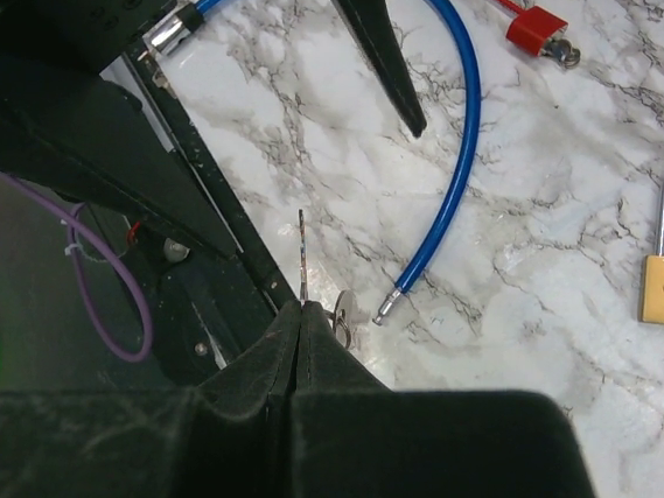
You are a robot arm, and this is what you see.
Which one is deeper in the image, the spot at column 488, row 356 or the spot at column 310, row 240? Use a full sentence. Between the spot at column 310, row 240 and the spot at column 488, row 356, the more distant from the lens is the spot at column 310, row 240.
Work out how far the spot at column 431, row 229 is from the spot at column 454, row 246. Report lengths in metres. Use a full sentence. Measured in 3D, the distance from the spot at column 431, row 229 to the spot at column 454, row 246 is 0.023 m.
Compute the depth of the spot at column 454, row 246 in camera coordinates. Report lengths in metres. Use a full sentence. The camera is separated from the spot at column 454, row 246 by 0.363 m.
Please tell me the depth of the spot at column 659, row 391 as seen from the camera. Report lengths in metres. Use a full sentence. The range from the camera to the spot at column 659, row 391 is 0.303 m.
Is the spot at column 559, row 358 out past 0.23 m from the camera? Return a boolean. True
From the camera, how far is the spot at column 601, row 60? Report lengths in metres. Use a full sentence. From the lens, the spot at column 601, row 60 is about 0.350 m away.
